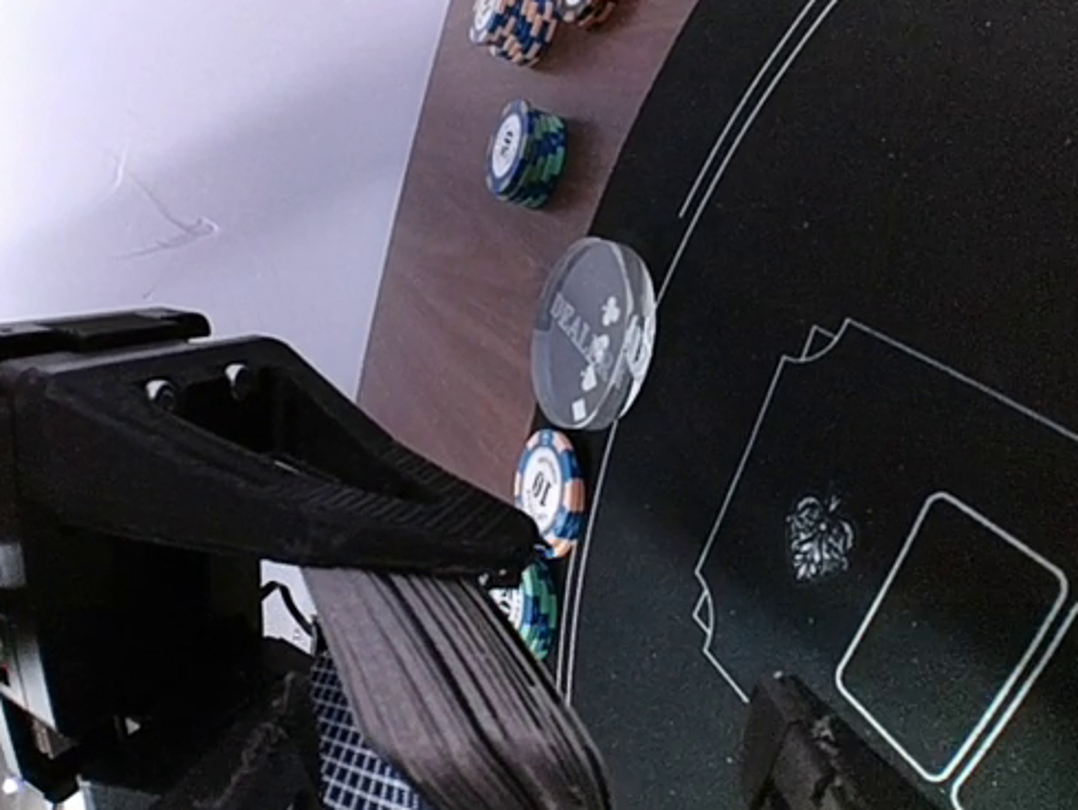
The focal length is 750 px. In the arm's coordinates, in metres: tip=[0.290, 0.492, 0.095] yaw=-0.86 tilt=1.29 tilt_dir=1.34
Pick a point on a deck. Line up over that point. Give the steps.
Deck: at (480, 692)
Going straight down, the gripper lands at: (879, 680)
Gap right in the picture ~ 0.020 m (measured parallel to the ground, though from here the point appears left of the landing spot)
Gap up in the picture ~ 0.005 m
Picture right, in the arm's axes = (cos(yaw), sin(yaw)) = (cos(-0.86), sin(-0.86)) = (0.652, -0.758)
Picture up, in the arm's axes = (-sin(yaw), cos(yaw)) = (0.758, 0.652)
Move = gap right * picture right + gap up * picture up = 0.020 * (0.652, -0.758) + 0.005 * (0.758, 0.652) = (0.017, -0.012) m
Goal = tip + move = (0.290, 0.492) + (0.017, -0.012) = (0.307, 0.480) m
Distance to move = sqrt(0.017**2 + (-0.012)**2) = 0.021 m
Lined up already (within 0.02 m)? 0.021 >= 0.02, so no
